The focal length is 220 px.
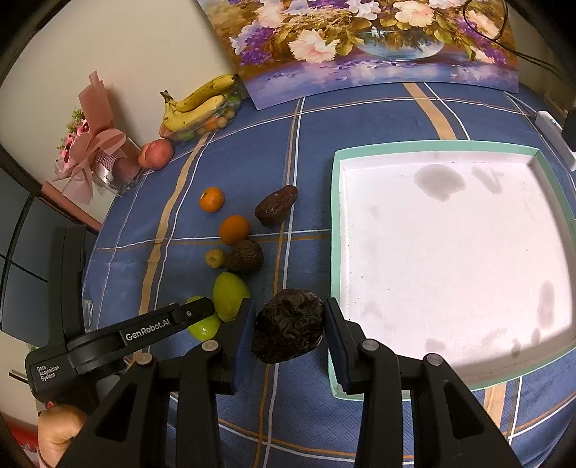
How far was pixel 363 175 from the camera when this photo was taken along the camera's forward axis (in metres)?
0.225

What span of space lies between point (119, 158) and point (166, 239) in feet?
1.038

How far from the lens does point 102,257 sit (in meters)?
0.423

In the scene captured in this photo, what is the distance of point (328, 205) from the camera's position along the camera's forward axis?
0.752ft

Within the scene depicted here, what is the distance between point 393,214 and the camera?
0.194m

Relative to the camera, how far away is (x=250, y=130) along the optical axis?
0.355m

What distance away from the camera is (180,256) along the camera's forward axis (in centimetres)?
28.8

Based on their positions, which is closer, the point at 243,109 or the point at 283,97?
the point at 283,97

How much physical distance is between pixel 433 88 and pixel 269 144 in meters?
0.315

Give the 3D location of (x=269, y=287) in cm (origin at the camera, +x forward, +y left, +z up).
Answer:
(21.6, 1.7, -4.0)

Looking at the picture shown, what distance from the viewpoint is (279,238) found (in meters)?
0.235

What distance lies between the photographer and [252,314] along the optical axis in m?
0.104

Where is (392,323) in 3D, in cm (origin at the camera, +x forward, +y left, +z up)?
(15.7, -8.6, -6.2)

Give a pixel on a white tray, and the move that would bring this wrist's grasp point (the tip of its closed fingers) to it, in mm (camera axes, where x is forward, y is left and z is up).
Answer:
[446, 252], offset (30, -141, 32)

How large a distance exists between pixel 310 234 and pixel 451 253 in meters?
0.141

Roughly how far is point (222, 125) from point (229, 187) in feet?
0.653

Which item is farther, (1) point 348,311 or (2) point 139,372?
(1) point 348,311

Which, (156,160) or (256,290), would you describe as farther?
(156,160)
